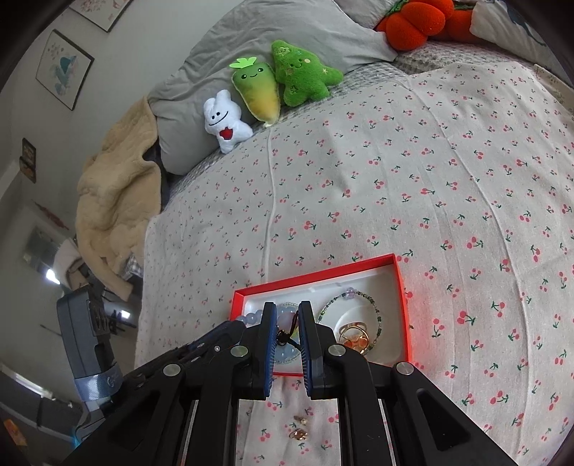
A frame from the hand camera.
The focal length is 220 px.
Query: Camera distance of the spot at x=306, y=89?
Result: The depth is 43.2 cm.
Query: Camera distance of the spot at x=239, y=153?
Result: The depth is 45.1 cm.
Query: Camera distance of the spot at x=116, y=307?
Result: The depth is 186.0 cm.
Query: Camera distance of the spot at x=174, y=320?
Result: The depth is 38.8 cm.
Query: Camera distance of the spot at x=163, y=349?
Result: The depth is 37.6 cm.
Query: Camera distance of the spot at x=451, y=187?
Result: The depth is 20.1 cm.
